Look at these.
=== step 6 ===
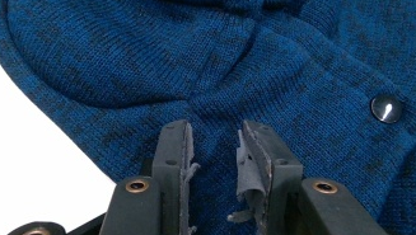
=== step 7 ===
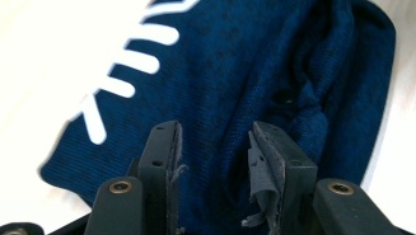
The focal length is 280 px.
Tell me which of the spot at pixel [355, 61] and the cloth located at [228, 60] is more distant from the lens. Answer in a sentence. When the spot at pixel [355, 61] and the cloth located at [228, 60] are compared by camera distance, the farther is the spot at pixel [355, 61].
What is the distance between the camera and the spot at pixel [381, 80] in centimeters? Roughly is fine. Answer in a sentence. The spot at pixel [381, 80] appears at a camera distance of 18cm.
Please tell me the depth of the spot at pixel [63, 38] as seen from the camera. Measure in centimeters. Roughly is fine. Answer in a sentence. The estimated depth of the spot at pixel [63, 38] from the camera is 26cm.
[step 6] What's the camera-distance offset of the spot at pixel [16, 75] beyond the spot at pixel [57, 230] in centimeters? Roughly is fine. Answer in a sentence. The camera's distance to the spot at pixel [16, 75] is greater than its distance to the spot at pixel [57, 230] by 6cm.
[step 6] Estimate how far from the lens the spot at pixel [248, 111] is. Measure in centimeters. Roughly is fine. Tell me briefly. The depth of the spot at pixel [248, 111] is 12cm.
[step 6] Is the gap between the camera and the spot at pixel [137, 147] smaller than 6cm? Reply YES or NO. NO
